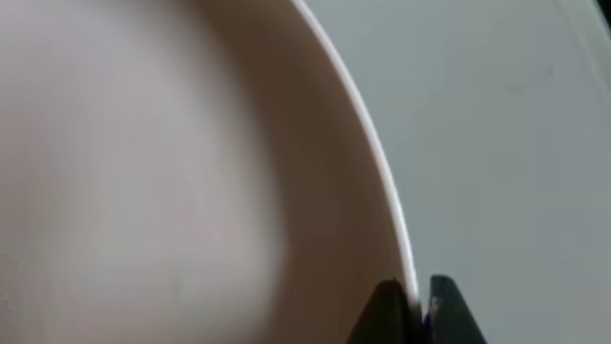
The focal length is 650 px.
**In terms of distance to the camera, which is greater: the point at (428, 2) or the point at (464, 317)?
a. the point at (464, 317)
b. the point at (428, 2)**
b.

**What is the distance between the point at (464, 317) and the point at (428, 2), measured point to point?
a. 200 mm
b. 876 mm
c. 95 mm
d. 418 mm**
d.

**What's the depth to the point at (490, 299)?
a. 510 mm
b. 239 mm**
a.

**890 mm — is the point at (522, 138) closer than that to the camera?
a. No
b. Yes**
b.

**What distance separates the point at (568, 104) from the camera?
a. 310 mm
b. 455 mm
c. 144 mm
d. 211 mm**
b.

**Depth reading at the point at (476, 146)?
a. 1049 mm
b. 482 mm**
b.

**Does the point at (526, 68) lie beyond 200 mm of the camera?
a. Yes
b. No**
a.

